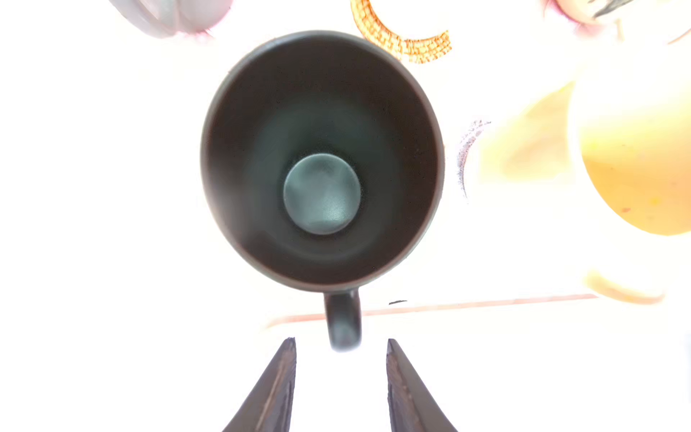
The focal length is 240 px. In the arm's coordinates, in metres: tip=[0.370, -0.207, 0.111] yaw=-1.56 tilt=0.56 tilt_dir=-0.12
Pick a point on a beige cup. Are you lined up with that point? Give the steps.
Beige cup: at (586, 185)
Where the gripper would land: (337, 344)
Error right in the image ≈ 0.108 m
Error up in the image ≈ 0.062 m
Image right, in the arm's axes = (cos(yaw), sin(yaw)) = (cos(-1.56), sin(-1.56)) = (0.011, -1.000)
Image up, in the arm's axes = (-sin(yaw), cos(yaw)) = (1.000, 0.011)
Move = error right · image right + error up · image up = 0.108 · (0.011, -1.000) + 0.062 · (1.000, 0.011) = (0.063, -0.107) m
Goal = tip + move = (0.370, -0.207) + (0.063, -0.107) = (0.433, -0.314) m
Length of the move = √(0.063² + (-0.107)²) = 0.124 m
Lined up (within 0.02 m)? 0.124 ≥ 0.02, so no
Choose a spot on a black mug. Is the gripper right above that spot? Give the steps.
Black mug: at (322, 147)
Where the gripper would land: (337, 344)
Error right in the image ≈ -0.005 m
Error up in the image ≈ 0.100 m
Image right, in the arm's axes = (cos(yaw), sin(yaw)) = (cos(-1.56), sin(-1.56)) = (0.011, -1.000)
Image up, in the arm's axes = (-sin(yaw), cos(yaw)) = (1.000, 0.011)
Move = error right · image right + error up · image up = -0.005 · (0.011, -1.000) + 0.100 · (1.000, 0.011) = (0.100, 0.006) m
Goal = tip + move = (0.370, -0.207) + (0.100, 0.006) = (0.470, -0.201) m
Length of the move = √(0.100² + 0.006²) = 0.100 m
Lined up (within 0.02 m)? 0.100 ≥ 0.02, so no
